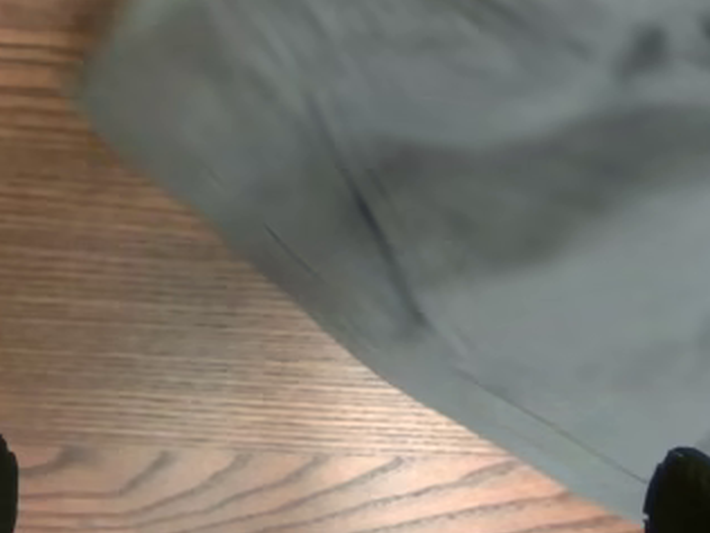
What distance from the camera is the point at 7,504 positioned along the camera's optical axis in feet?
0.318

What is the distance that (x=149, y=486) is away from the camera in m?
0.303

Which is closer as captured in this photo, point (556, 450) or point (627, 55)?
point (627, 55)

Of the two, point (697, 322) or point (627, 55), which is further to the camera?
point (697, 322)

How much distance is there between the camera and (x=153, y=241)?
266 mm

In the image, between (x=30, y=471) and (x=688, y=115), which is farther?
(x=30, y=471)

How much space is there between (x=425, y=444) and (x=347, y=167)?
0.120 m

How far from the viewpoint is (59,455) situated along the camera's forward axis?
295 mm

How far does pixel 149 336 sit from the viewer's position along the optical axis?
27.9cm

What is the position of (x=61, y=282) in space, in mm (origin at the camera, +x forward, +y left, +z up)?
(269, 109, -6)

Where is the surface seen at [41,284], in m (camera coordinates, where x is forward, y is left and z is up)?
(0.269, 0.117, -0.006)

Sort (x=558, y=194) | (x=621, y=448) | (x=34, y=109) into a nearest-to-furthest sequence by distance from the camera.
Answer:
(x=34, y=109)
(x=558, y=194)
(x=621, y=448)

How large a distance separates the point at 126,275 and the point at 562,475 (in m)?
0.195

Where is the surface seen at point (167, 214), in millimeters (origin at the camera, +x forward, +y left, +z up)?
(263, 68, 19)

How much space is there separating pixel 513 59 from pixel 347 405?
0.481ft

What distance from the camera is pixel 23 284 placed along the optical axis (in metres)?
0.269

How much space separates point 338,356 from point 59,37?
153 mm

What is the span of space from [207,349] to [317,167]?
0.273 feet

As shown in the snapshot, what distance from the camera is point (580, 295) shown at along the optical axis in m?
0.284

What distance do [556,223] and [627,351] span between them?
6.3cm

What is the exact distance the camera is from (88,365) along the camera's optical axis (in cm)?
28.2

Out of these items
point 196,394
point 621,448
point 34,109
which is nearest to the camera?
point 34,109

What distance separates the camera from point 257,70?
0.809 feet
